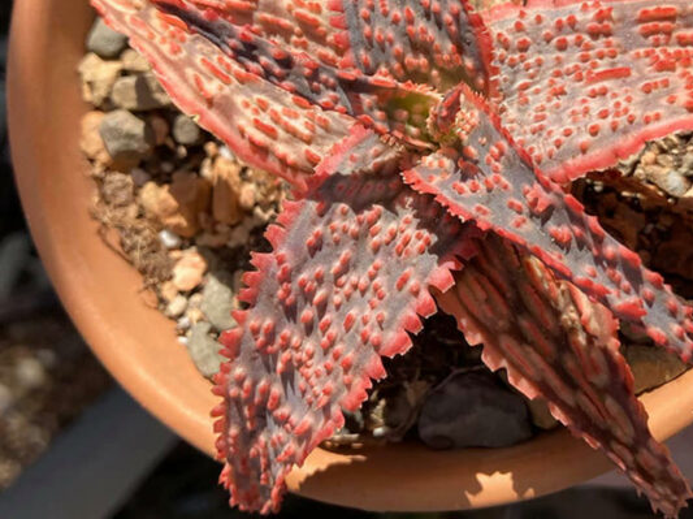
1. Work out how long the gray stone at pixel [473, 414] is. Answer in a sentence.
The length of the gray stone at pixel [473, 414] is about 14 millimetres.
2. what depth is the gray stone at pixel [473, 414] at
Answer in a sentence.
The depth of the gray stone at pixel [473, 414] is 170 millimetres.
